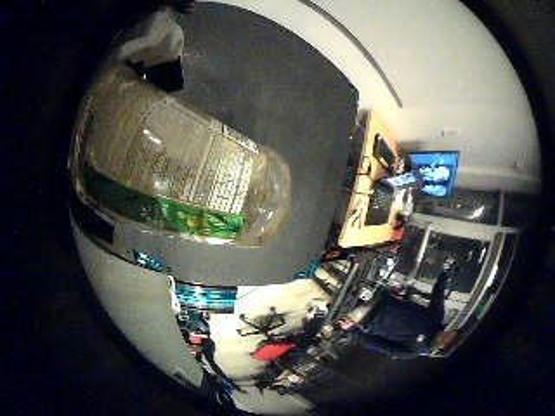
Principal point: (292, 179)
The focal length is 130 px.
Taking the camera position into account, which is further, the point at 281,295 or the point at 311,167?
the point at 281,295

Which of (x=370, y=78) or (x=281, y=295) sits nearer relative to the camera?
(x=370, y=78)

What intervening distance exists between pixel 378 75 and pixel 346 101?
0.228 metres

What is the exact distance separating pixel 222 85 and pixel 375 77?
2.085 ft

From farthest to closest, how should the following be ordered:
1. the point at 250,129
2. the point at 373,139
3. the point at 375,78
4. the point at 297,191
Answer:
the point at 373,139 → the point at 375,78 → the point at 297,191 → the point at 250,129

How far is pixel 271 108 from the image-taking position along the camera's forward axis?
1.115ft

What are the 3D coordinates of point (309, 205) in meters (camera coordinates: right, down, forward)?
(0.028, 0.095, 0.402)

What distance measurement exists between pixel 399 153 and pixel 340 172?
76.4 cm

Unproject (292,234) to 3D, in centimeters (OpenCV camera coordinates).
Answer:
(-2.5, 17.9, 37.2)

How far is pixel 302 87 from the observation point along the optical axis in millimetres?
394

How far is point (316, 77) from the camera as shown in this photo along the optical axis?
0.426 metres

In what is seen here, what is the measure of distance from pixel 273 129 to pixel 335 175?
26.3 cm

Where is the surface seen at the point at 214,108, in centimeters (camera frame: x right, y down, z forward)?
(-20.7, -15.9, 26.0)

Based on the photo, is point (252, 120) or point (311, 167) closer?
point (252, 120)

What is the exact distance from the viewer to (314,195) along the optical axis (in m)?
0.412

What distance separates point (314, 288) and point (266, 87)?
6.989 ft

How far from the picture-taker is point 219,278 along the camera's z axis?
9.93 inches

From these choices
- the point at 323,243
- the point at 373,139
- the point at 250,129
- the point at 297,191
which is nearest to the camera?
the point at 250,129

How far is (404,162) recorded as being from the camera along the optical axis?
98.6cm

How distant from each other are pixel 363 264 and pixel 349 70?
38.15 inches

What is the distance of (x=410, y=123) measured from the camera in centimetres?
65.2

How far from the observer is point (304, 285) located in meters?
1.350

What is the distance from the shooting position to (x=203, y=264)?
236mm
